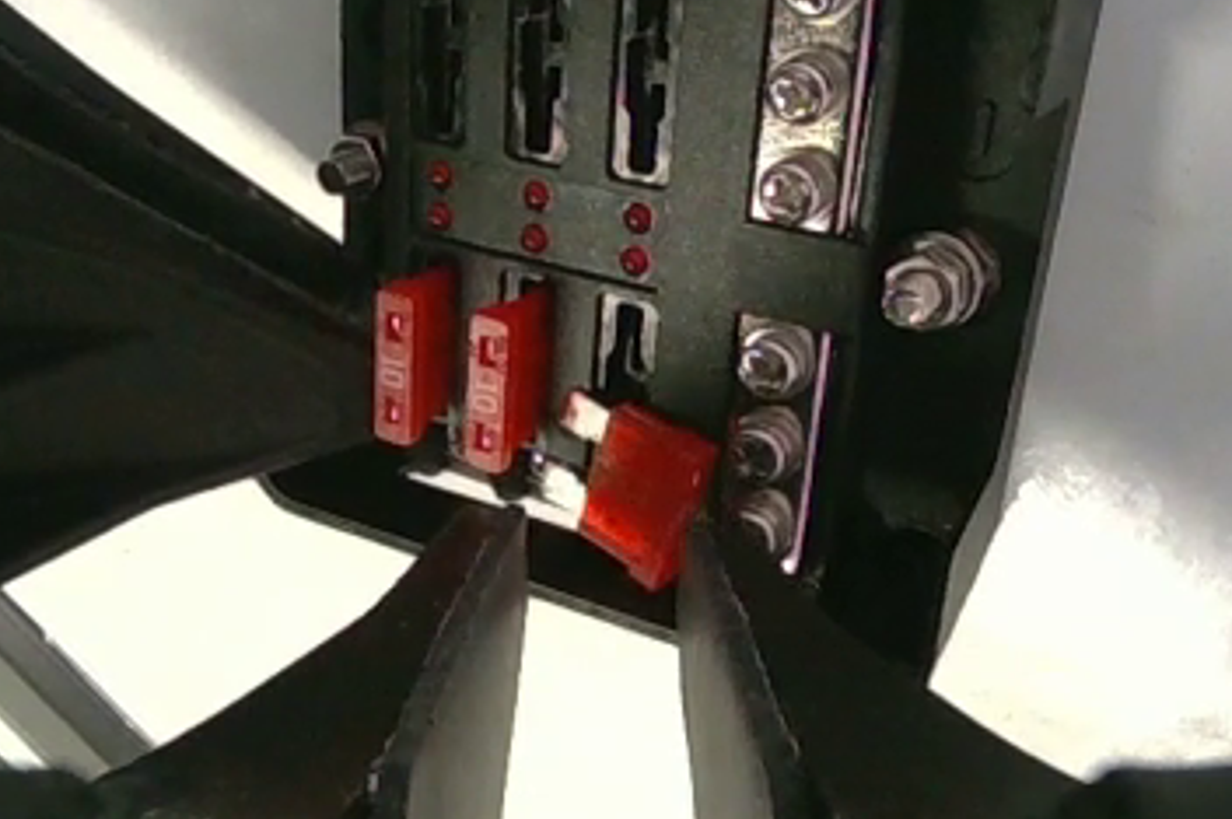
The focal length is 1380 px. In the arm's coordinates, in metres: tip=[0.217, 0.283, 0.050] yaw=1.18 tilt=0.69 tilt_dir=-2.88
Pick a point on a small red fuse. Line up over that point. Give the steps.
Small red fuse: at (652, 467)
Where the gripper would land: (594, 522)
Gap right in the picture ≈ 0.007 m
Gap up in the picture ≈ 0.007 m
Picture right, in the arm's axes = (cos(yaw), sin(yaw)) = (cos(1.18), sin(1.18)) = (0.381, 0.925)
Picture up, in the arm's axes = (-sin(yaw), cos(yaw)) = (-0.925, 0.381)
Move = gap right · picture right + gap up · picture up = 0.007 · (0.381, 0.925) + 0.007 · (-0.925, 0.381) = (-0.004, 0.009) m
New position = tip + move = (0.217, 0.283) + (-0.004, 0.009) = (0.213, 0.292) m
Length of the move = √((-0.004)² + 0.009²) = 0.010 m
Lined up before moving (within 0.02 m)? 0.010 < 0.02, so yes
